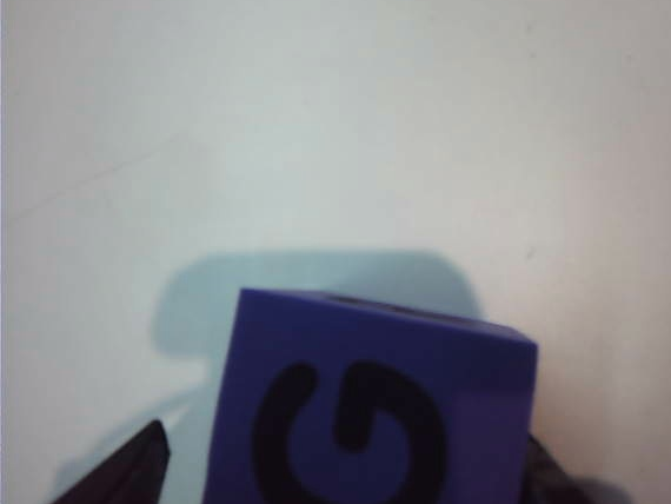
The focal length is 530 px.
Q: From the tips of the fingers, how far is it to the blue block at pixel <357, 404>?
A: Around 1.5 centimetres.
